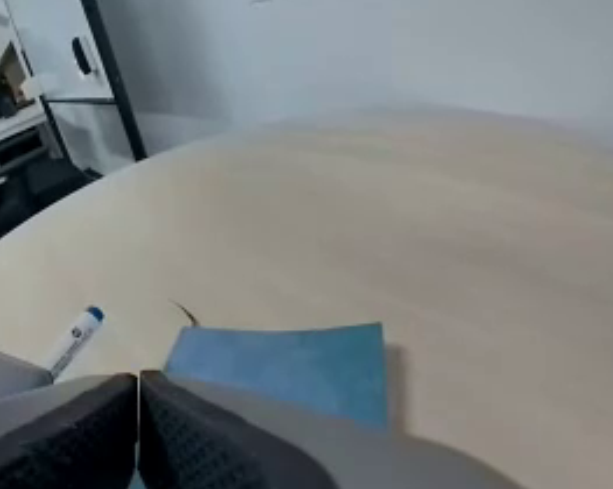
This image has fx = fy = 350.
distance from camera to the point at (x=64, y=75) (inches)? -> 41.1 inches
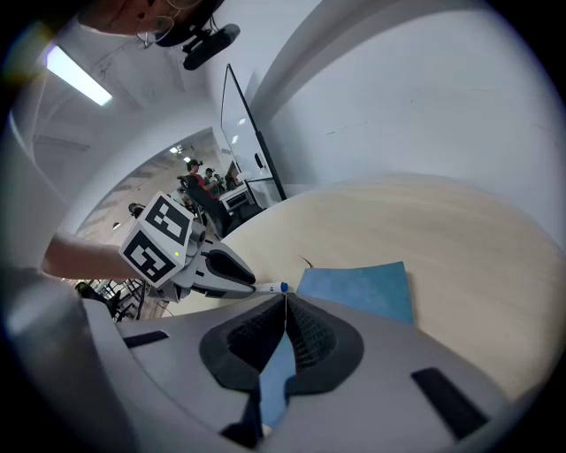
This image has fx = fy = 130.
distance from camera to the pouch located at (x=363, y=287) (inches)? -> 6.1 inches
